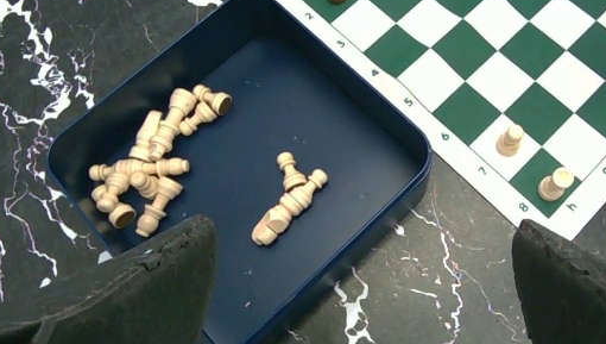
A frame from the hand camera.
### Which one's nearer, point (517,339) or point (43,220)?
point (517,339)

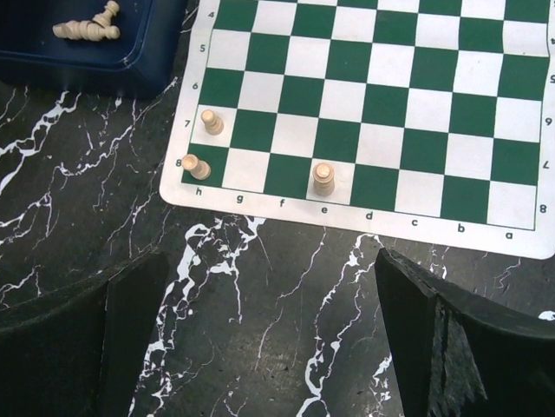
### Which one's nearer, point (434,309) or point (362,201)?
point (434,309)

